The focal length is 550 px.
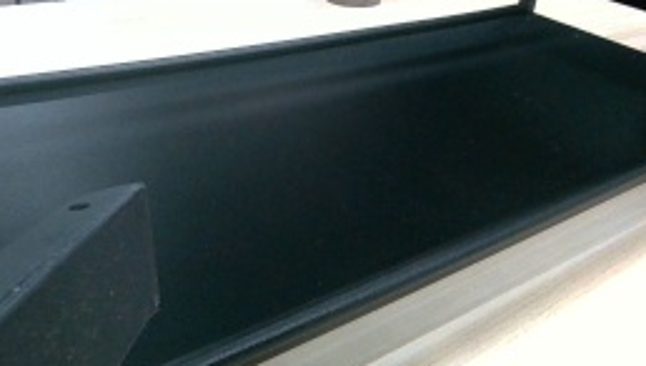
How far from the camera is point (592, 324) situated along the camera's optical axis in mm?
153

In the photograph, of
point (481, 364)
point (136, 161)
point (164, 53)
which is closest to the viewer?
point (481, 364)

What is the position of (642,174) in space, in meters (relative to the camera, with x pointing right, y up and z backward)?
(0.122, 0.003, -0.198)

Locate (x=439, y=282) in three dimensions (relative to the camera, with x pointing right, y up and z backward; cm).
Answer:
(3.6, -3.0, -16.6)

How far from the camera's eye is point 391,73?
0.939 feet

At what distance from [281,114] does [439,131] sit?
7.0cm

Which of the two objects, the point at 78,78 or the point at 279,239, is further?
the point at 78,78

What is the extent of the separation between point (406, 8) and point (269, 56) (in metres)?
0.159

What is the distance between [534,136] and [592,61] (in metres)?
0.123

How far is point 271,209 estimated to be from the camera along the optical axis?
18.4cm

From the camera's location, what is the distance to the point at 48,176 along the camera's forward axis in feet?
0.639

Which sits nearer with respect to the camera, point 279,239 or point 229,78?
point 279,239

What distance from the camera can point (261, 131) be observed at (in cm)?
22.7

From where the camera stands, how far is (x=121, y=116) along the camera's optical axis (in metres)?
0.233

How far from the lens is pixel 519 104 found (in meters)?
0.262

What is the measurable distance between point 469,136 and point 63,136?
164mm

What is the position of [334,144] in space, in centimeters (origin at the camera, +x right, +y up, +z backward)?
(0.5, 1.6, -22.1)

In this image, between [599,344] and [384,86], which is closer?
[599,344]

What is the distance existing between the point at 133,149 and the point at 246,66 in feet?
0.301

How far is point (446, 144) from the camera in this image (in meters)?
0.226

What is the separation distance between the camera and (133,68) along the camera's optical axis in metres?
0.262

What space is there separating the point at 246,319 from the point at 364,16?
287 mm

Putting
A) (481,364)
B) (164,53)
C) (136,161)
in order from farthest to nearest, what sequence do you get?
(164,53), (136,161), (481,364)
